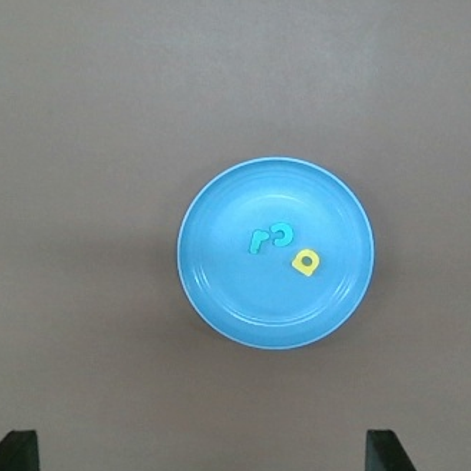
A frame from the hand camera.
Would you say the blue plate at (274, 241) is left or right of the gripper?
Hmm, right.
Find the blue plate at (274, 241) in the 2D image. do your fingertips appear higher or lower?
In the 2D image, the fingertips appear lower than the blue plate at (274, 241).
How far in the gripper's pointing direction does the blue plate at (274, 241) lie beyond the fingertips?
Estimated 41.2 centimetres.
